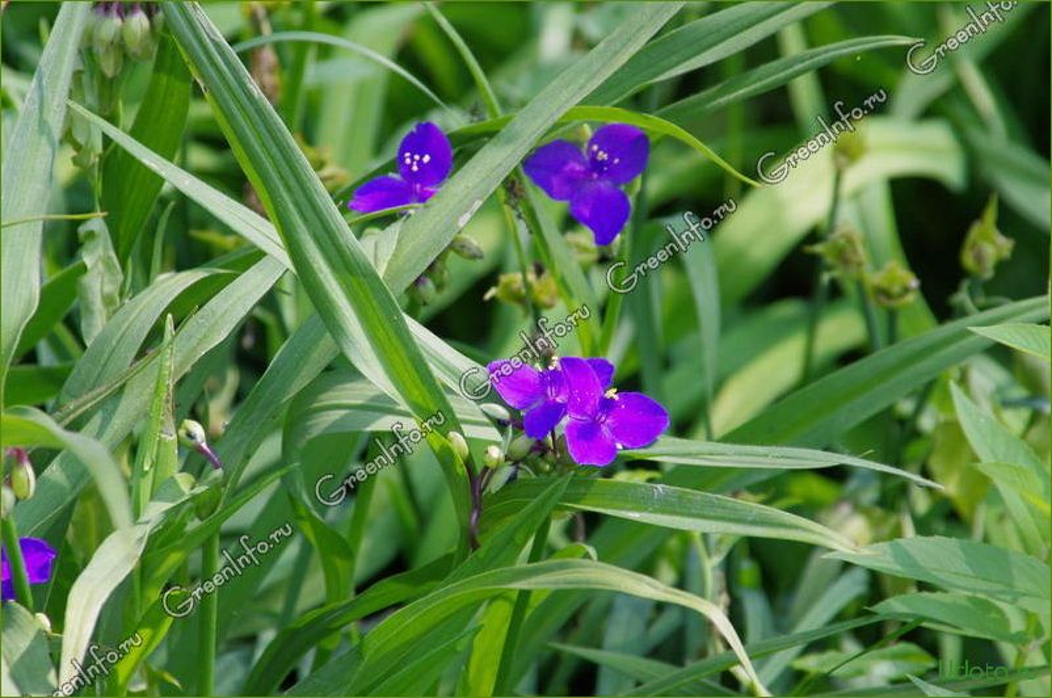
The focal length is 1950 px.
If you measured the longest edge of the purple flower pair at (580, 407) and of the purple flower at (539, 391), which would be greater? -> the purple flower pair
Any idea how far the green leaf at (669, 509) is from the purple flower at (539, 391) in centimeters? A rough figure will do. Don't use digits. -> five centimetres
